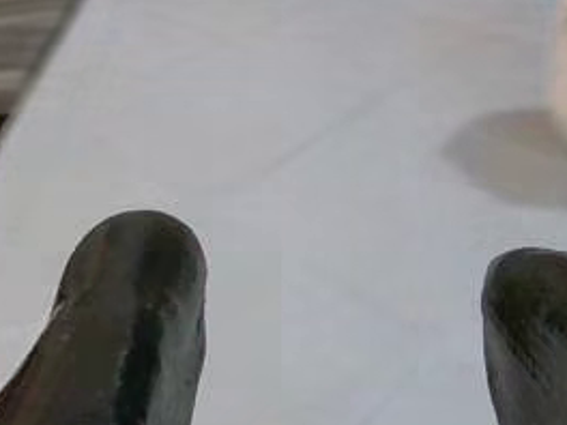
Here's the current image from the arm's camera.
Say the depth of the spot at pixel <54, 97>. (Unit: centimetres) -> 41.4
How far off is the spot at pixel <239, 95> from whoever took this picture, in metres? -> 0.403
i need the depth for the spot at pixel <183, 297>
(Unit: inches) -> 3.5
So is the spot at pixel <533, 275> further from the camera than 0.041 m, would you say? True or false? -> True.
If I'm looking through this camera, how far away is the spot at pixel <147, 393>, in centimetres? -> 6.9
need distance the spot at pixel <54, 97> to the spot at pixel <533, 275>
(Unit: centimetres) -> 35.5
